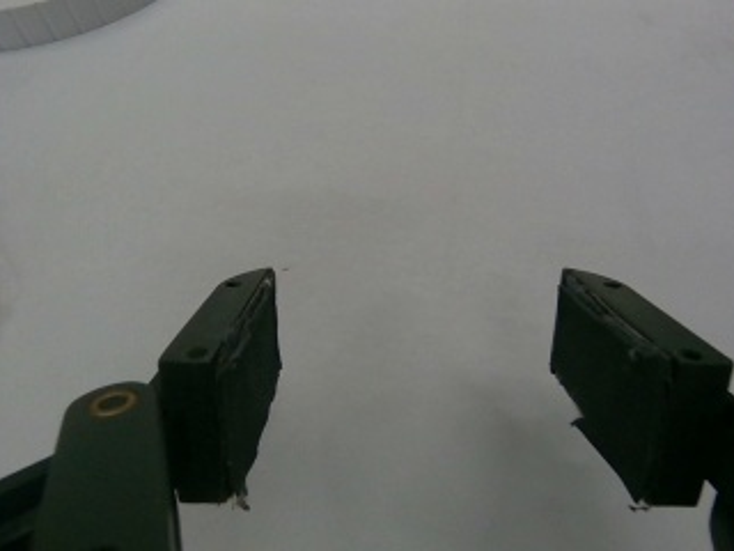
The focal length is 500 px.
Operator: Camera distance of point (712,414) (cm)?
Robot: ~6.5 cm.
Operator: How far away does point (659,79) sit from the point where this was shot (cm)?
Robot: ~19.5 cm.
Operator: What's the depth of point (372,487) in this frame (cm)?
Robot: ~11.3 cm.
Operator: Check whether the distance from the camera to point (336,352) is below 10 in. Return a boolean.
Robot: True
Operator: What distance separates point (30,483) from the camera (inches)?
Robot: ~2.4 in.
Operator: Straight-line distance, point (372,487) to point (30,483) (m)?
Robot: ~0.070 m.
